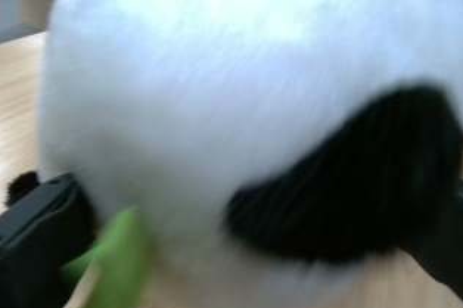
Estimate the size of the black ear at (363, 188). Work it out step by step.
Physical size ≈ 5.0 cm
Opposite edges: (268, 252), (457, 126)
Apparent size = √((457 − 268)² + (252 − 126)²) = 227 px
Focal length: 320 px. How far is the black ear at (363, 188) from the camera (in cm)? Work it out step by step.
Depth = focal length × physical size / apparent size = 320 × 5.0 / 227 = 7.0 cm
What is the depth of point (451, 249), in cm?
7.5
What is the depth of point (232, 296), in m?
0.082
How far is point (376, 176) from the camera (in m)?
0.066
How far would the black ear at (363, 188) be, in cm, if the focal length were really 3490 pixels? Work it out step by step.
Depth = focal length × physical size / apparent size = 3490 × 5.0 / 227 = 76.9 cm
